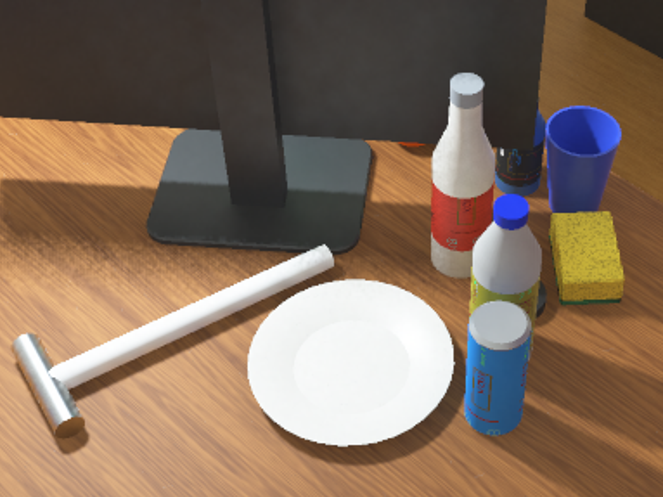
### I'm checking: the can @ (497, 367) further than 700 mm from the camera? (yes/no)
yes

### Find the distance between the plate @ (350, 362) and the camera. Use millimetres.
1185 mm

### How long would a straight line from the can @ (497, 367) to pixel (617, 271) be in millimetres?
222 mm

